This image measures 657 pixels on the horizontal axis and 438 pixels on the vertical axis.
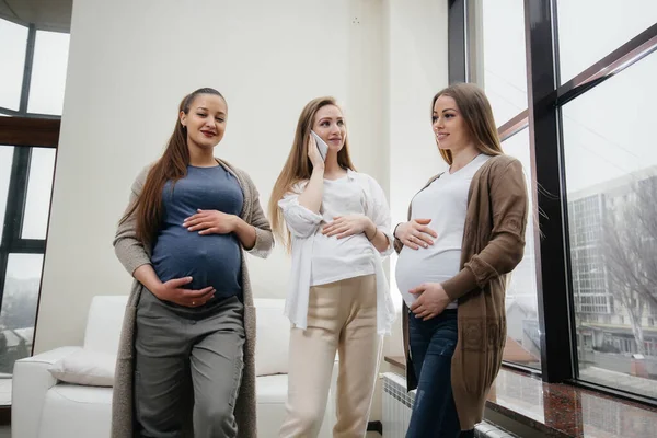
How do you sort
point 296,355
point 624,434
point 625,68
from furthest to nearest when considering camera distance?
1. point 625,68
2. point 296,355
3. point 624,434

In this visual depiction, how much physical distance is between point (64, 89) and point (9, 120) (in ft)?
1.31

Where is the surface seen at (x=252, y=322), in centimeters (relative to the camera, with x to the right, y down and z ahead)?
(-24, 32, 154)

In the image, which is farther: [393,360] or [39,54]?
[39,54]

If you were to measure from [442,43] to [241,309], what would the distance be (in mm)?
2645

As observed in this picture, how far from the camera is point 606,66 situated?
1.94 metres

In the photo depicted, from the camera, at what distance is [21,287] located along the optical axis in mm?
3113

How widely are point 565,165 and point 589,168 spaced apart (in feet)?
0.54

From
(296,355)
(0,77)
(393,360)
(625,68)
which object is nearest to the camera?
(296,355)

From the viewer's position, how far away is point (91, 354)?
7.88 feet

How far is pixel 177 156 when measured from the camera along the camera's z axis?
1604 mm

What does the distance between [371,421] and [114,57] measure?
2.86m

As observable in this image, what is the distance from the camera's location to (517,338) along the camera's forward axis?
8.22ft

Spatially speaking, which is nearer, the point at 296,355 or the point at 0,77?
the point at 296,355

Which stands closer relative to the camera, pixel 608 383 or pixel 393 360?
pixel 608 383

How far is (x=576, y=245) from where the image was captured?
2.10 m

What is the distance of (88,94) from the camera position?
3.16 meters

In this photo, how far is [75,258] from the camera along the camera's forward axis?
118 inches

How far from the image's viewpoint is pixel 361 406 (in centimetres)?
159

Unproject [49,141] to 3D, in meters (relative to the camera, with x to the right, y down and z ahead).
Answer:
(-1.83, -0.51, 3.22)

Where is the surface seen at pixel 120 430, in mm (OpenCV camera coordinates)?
(-594, 606, 1407)

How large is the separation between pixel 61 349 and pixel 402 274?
210 centimetres

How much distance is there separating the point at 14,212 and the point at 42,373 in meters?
1.39
